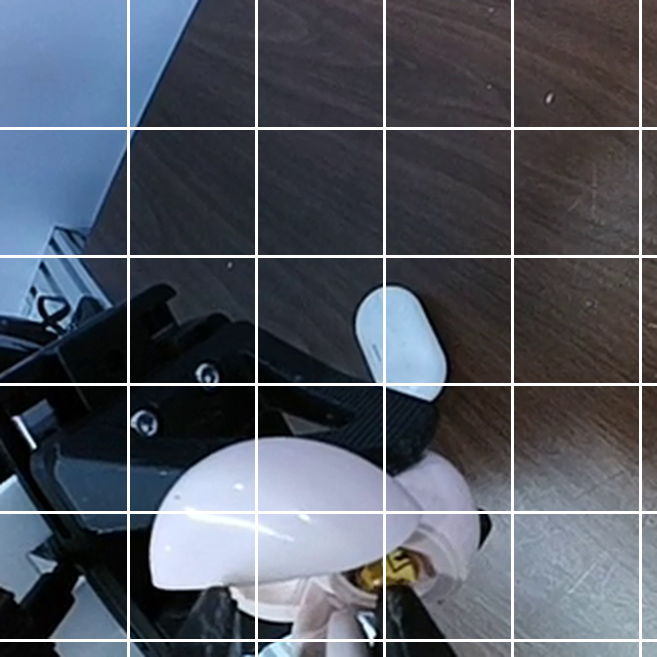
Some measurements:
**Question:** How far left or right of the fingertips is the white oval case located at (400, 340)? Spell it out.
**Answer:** right fifty-one millimetres

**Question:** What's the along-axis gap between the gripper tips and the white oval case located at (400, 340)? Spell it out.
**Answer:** two hundred thirty-three millimetres

